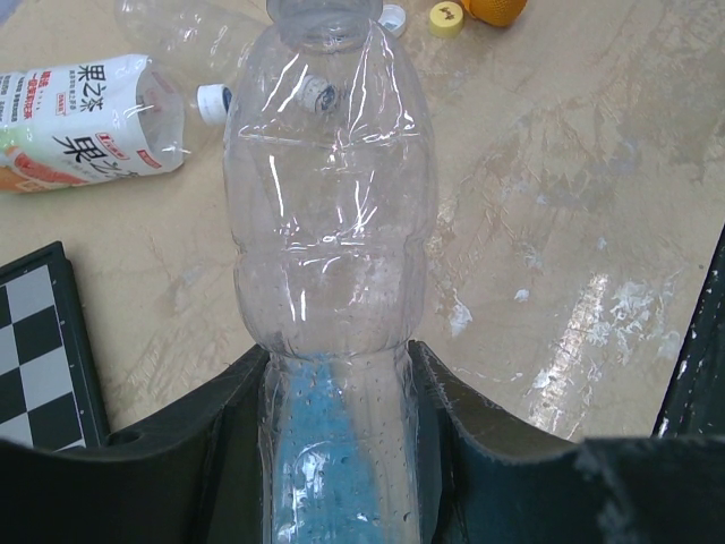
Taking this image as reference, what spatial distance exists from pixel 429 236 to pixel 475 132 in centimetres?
9.7

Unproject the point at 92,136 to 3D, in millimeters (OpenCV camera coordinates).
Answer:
(-202, -101, 319)

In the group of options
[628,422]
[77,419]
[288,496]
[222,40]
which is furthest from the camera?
[222,40]

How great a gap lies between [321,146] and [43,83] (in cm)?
34.8

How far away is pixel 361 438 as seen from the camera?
0.096 m

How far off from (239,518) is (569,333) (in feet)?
0.876

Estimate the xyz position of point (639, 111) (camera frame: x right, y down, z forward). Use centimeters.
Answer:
(21.2, -12.9, 34.4)

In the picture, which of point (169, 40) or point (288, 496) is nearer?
point (288, 496)

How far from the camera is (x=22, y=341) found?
0.327m

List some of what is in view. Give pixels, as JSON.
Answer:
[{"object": "clear plastic bottle", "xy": [329, 215]}]

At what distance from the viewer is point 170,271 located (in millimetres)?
353

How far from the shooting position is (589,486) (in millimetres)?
34

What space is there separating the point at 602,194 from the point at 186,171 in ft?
1.107

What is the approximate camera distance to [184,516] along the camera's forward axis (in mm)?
64

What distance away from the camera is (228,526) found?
8.4cm

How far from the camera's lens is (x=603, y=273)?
1.019 feet

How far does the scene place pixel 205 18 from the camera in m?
0.351
